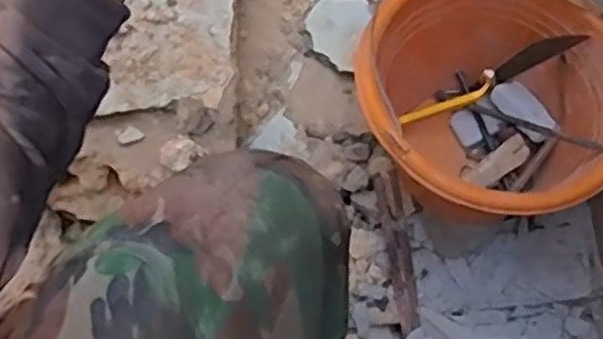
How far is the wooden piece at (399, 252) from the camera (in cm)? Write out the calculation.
Edges: (382, 173), (409, 332)
True size ≈ 17.1 cm
Apparent size = sqrt((409 - 382)^2 + (332 - 173)^2) = 161 px
Focal length ≈ 740 px
Depth = focal length * true size / apparent size = 740 * 17.1 / 161 = 78.6 cm
